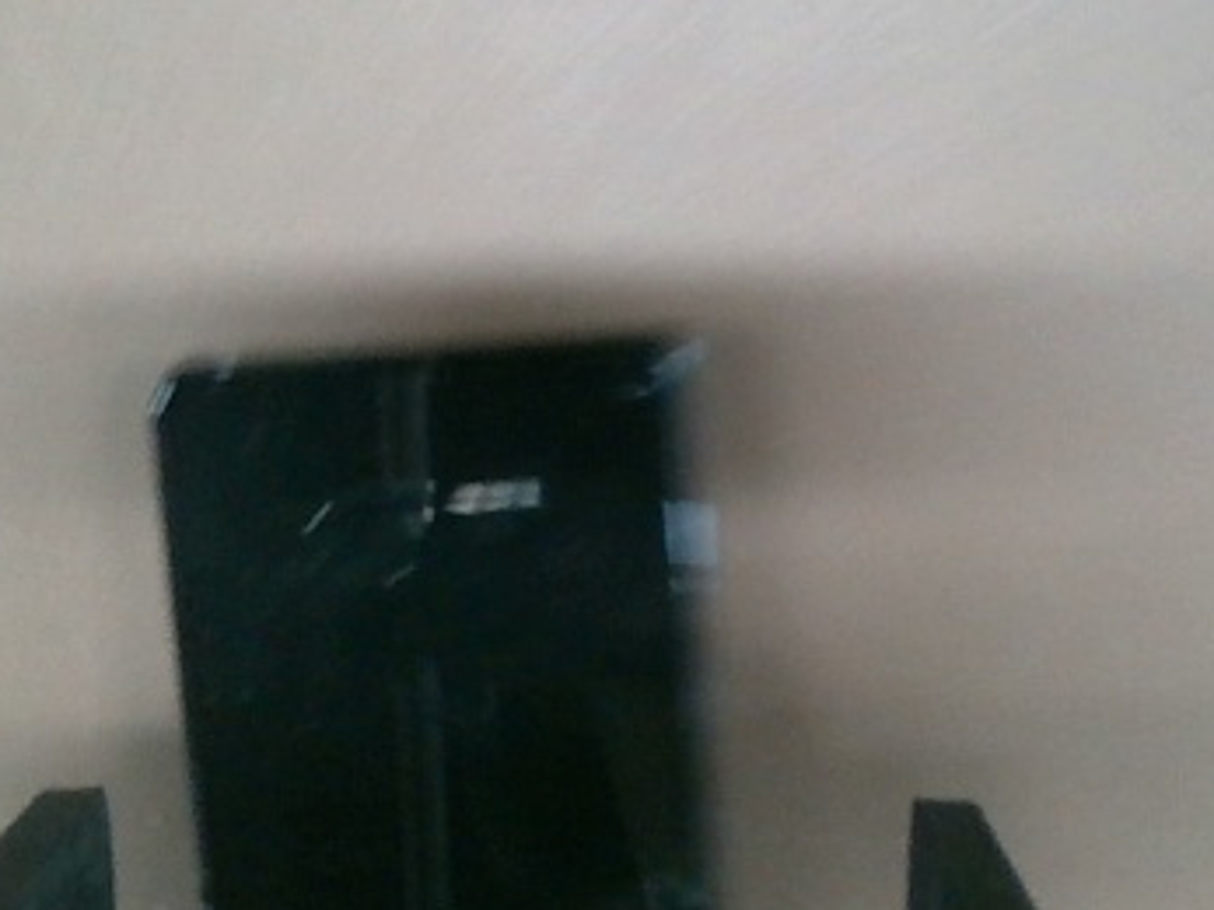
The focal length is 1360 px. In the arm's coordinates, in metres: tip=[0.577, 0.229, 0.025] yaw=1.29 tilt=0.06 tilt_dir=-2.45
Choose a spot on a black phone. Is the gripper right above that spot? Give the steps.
Black phone: at (432, 649)
Where the gripper would land: (538, 775)
Error right in the picture ≈ -0.014 m
Error up in the picture ≈ 0.017 m
Picture right, in the arm's axes = (cos(yaw), sin(yaw)) = (cos(1.29), sin(1.29)) = (0.277, 0.961)
Picture up, in the arm's axes = (-sin(yaw), cos(yaw)) = (-0.961, 0.277)
Move = error right * picture right + error up * picture up = -0.014 * (0.277, 0.961) + 0.017 * (-0.961, 0.277) = (-0.020, -0.009) m
Target = tip + move = (0.577, 0.229) + (-0.020, -0.009) = (0.557, 0.220) m
Length of the move = sqrt((-0.020)^2 + (-0.009)^2) = 0.022 m
Lined up (within 0.02 m)? 0.022 >= 0.02, so no
